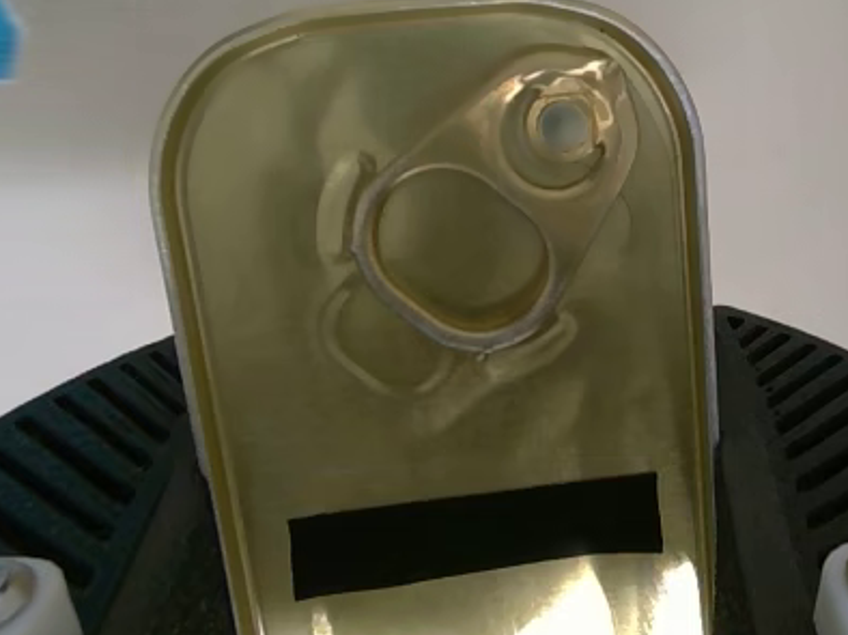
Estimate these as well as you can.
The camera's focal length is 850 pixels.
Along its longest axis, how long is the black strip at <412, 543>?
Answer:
around 38 millimeters
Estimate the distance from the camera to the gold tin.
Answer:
around 83 millimeters
